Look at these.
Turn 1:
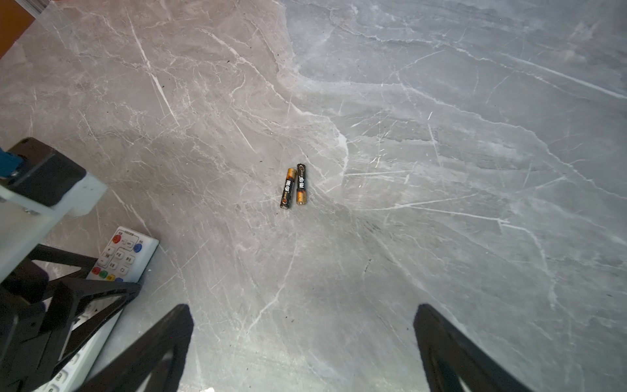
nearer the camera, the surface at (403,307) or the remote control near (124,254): the surface at (403,307)
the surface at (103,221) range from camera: 0.270 m
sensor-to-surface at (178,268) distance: 0.233 m
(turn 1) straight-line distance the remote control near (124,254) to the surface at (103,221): 0.072 m
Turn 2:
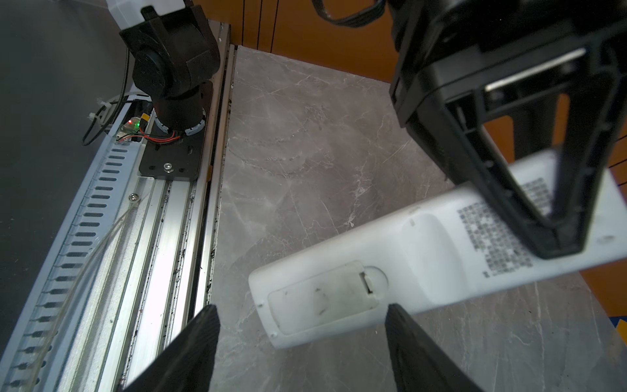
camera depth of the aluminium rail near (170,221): 0.274 m
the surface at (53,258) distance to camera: 0.222 m
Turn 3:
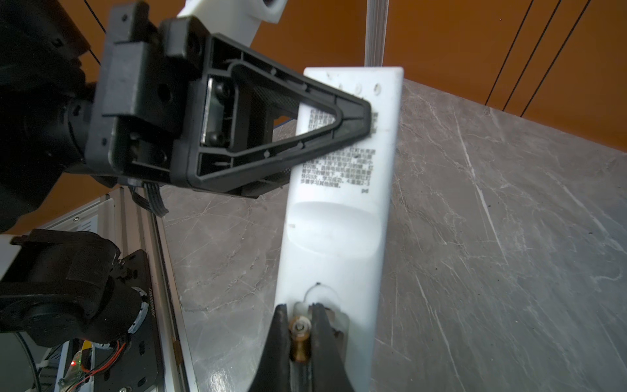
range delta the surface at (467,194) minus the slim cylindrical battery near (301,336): 0.281 m
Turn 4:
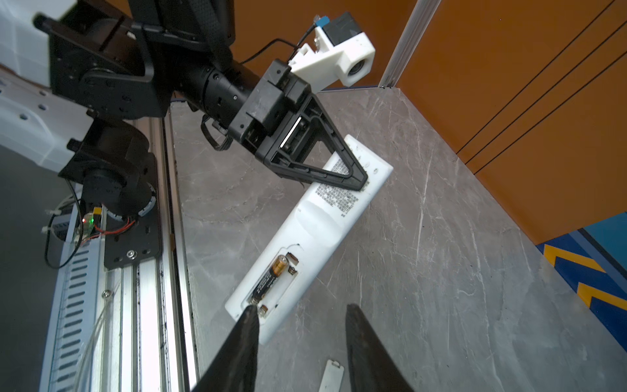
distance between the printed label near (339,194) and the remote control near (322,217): 0.024 m
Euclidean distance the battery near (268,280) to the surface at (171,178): 0.331 m
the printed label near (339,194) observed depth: 0.185 m
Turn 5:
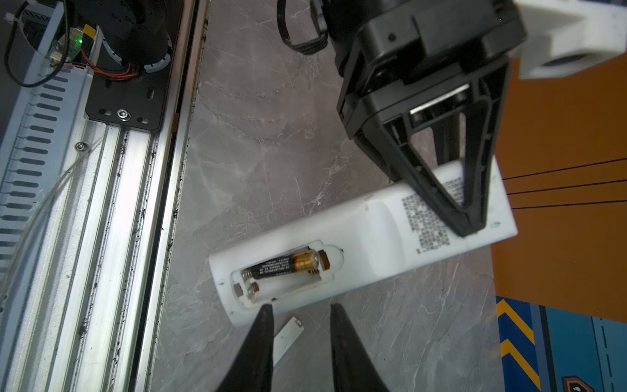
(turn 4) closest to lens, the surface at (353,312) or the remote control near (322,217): the surface at (353,312)
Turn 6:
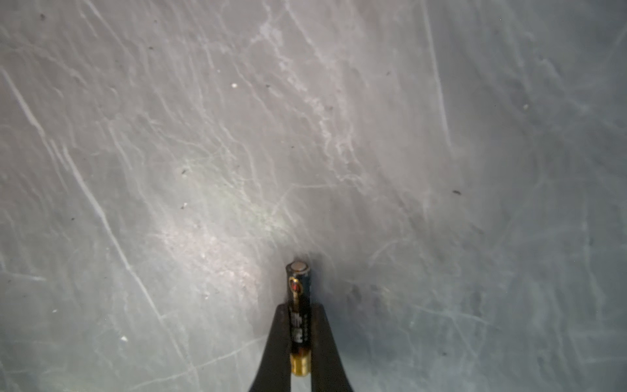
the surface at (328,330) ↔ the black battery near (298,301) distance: 0.018 m
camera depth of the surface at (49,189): 0.100 m
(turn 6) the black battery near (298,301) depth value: 0.089 m
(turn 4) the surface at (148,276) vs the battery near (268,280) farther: the surface at (148,276)
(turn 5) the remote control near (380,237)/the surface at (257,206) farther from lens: the surface at (257,206)
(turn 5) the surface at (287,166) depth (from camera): 0.344 m
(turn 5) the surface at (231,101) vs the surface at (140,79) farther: the surface at (231,101)
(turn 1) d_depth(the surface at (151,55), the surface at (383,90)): 0.103 m
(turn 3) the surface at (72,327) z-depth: 0.209 m
